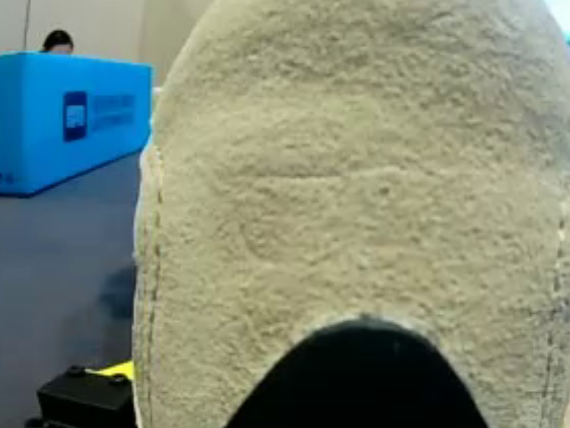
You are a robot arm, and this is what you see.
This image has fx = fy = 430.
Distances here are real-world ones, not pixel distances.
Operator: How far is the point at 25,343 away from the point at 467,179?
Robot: about 182 mm
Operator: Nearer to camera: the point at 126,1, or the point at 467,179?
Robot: the point at 467,179
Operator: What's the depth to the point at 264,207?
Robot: about 64 mm
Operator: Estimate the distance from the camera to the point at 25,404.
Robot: about 121 mm
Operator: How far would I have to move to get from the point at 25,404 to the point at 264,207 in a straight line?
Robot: about 128 mm
